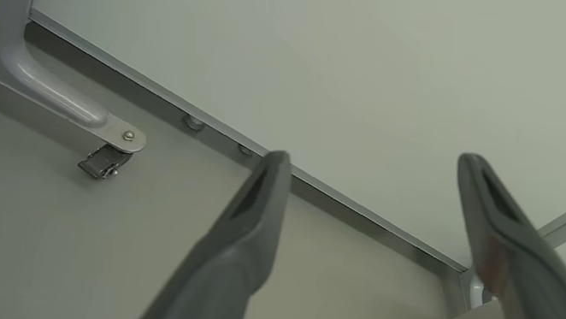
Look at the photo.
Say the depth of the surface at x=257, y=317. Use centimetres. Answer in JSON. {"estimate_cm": 64.5}
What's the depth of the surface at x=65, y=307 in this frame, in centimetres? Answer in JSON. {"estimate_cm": 52.9}
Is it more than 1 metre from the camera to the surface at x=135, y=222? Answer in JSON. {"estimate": false}
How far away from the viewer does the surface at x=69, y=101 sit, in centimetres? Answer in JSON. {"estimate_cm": 58.6}
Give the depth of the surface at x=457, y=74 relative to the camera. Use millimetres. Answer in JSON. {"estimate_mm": 599}
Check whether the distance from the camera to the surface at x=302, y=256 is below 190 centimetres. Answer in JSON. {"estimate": true}
